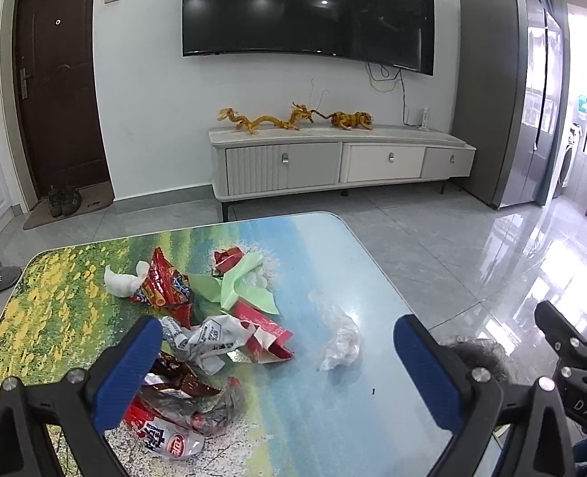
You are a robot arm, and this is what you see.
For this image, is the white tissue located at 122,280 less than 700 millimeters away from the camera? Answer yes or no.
yes

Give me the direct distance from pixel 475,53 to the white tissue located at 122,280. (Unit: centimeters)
240.4 centimeters

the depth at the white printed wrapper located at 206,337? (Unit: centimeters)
21.4 centimeters

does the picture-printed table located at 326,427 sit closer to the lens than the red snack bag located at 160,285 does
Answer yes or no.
yes

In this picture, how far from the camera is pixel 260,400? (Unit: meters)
0.216 meters

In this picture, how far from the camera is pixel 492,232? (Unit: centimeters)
141.1 centimeters

